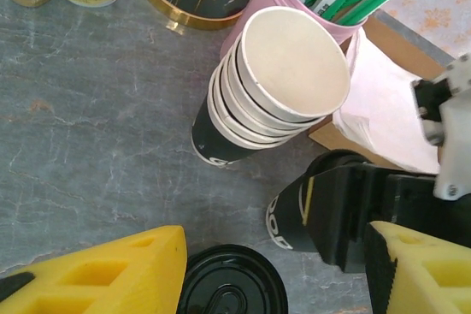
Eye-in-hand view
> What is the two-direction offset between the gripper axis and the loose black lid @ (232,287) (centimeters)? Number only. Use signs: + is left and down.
3, 16
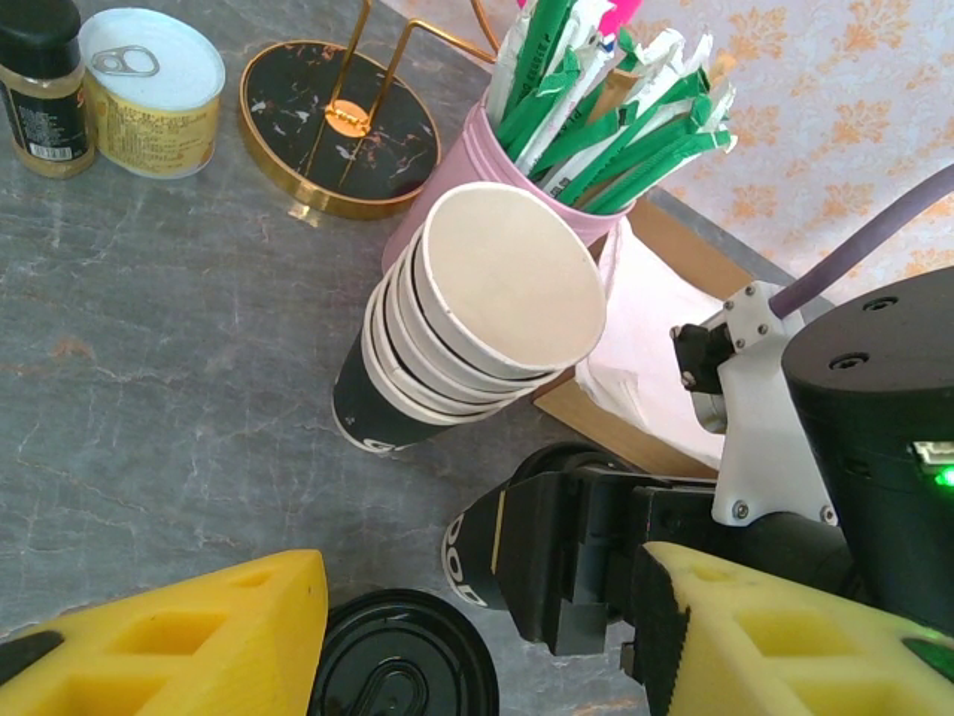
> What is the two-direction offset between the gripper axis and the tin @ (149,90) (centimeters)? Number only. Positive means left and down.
19, -7
